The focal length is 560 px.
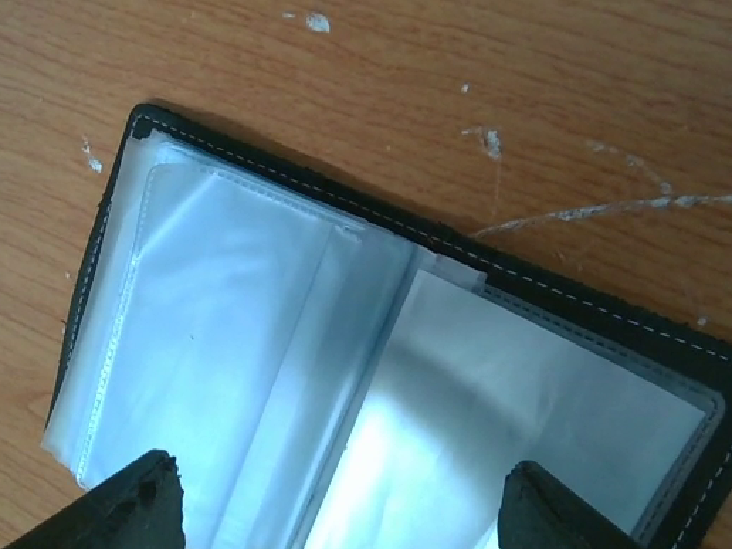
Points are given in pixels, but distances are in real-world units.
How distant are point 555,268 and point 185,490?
0.336 feet

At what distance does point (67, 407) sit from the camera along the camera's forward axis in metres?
0.145

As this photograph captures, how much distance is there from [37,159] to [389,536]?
0.140m

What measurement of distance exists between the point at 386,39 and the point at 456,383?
0.076m

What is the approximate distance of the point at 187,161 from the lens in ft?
0.409

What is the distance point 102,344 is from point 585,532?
0.119 metres

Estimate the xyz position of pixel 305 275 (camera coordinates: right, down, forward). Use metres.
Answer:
(-0.013, 0.000, 0.121)

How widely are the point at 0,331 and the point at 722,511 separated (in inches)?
7.71

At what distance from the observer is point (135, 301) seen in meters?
0.133

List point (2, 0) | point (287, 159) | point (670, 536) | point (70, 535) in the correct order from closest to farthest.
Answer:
point (70, 535), point (670, 536), point (287, 159), point (2, 0)

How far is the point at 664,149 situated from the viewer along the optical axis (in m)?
0.110

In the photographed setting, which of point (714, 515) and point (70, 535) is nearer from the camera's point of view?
point (70, 535)

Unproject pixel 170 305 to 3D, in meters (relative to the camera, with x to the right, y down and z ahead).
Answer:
(-0.047, 0.007, 0.130)

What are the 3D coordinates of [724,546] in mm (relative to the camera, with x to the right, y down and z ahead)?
(72, 55, 113)

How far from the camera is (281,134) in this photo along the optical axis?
0.133 m

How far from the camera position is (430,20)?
12.1cm

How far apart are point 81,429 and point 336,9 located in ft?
0.406

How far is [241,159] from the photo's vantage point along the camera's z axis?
0.432ft

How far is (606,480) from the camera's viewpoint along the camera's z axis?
101 mm

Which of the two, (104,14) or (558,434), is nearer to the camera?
(558,434)

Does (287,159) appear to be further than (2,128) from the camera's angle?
No

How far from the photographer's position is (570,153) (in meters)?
0.115

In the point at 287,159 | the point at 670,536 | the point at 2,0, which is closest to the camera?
the point at 670,536
